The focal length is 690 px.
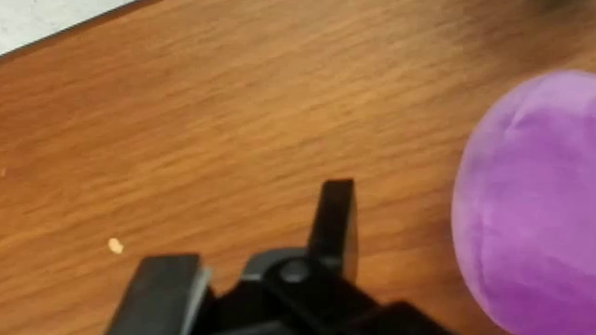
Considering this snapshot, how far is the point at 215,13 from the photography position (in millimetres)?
243

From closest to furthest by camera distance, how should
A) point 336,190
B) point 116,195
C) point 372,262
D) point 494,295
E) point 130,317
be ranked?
1. point 130,317
2. point 336,190
3. point 494,295
4. point 372,262
5. point 116,195

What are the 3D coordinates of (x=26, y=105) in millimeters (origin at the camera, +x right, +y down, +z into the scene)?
(-95, -23, 266)

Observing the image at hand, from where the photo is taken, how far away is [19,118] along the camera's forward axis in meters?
0.267

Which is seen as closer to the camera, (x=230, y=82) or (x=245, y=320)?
(x=245, y=320)

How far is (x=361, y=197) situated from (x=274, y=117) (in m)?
0.041

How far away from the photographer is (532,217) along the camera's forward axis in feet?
0.565

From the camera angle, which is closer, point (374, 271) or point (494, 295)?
point (494, 295)

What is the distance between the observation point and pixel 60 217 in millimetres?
265

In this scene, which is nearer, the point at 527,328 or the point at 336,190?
the point at 336,190

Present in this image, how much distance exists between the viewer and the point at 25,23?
3.709ft

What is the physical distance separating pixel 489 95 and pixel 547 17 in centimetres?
3.2

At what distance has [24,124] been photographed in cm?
26.7

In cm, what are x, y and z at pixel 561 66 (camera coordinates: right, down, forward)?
(8.5, -3.3, 21.0)

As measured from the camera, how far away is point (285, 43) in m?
0.237

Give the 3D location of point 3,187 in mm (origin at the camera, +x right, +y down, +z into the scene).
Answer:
(-104, 6, 271)

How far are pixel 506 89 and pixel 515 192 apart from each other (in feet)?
0.174

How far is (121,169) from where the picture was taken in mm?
257

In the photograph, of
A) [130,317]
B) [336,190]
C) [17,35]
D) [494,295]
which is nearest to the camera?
[130,317]

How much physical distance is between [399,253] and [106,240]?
0.344 feet

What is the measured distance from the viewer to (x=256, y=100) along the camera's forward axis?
0.241 m

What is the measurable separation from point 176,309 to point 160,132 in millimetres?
150

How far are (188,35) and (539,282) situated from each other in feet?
0.479
